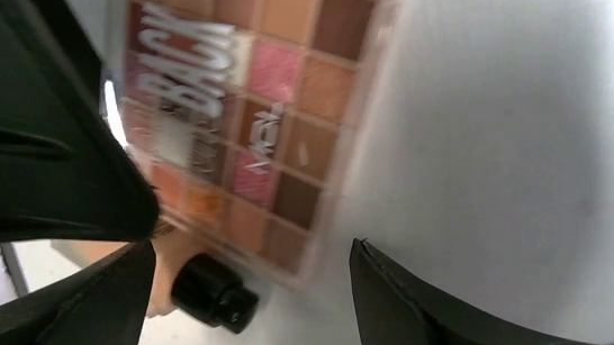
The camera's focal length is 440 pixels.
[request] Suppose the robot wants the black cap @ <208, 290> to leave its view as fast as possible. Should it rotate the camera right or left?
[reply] right
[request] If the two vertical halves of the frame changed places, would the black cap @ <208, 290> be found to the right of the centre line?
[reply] yes
